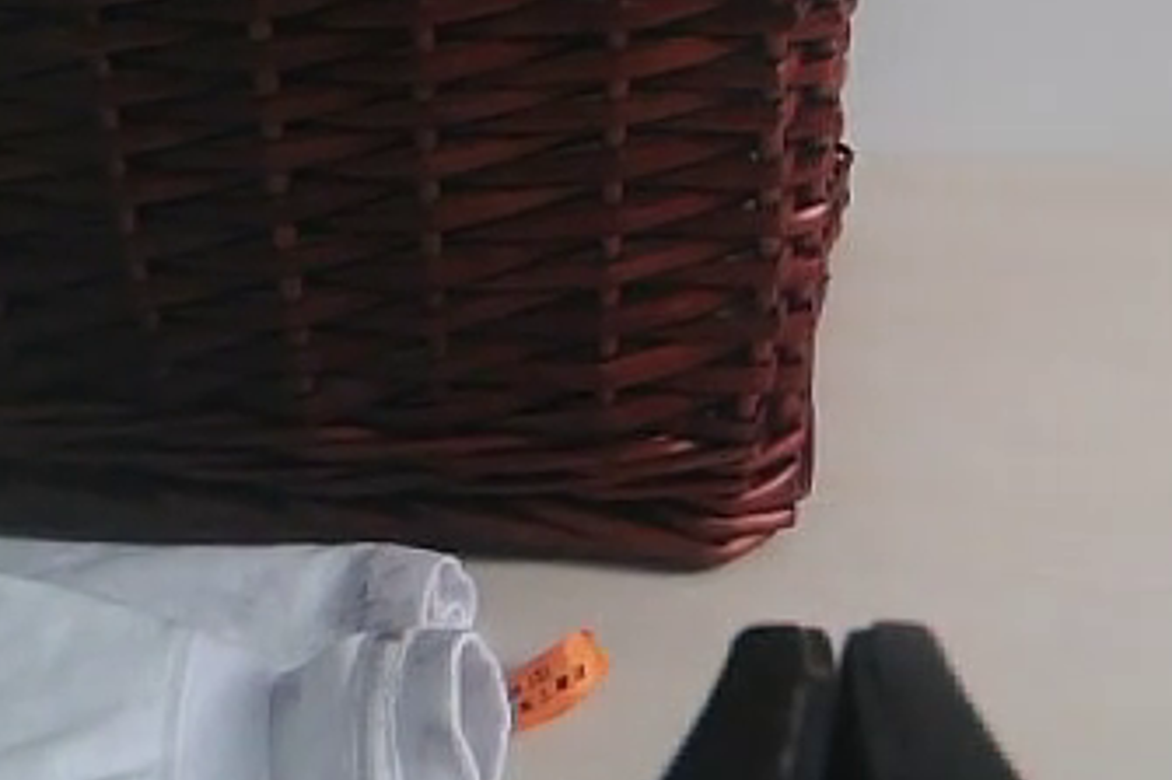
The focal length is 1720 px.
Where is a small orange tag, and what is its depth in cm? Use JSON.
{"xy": [558, 680], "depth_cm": 40.3}
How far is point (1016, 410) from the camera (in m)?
0.520
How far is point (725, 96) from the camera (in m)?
0.392
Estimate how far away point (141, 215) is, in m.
0.407
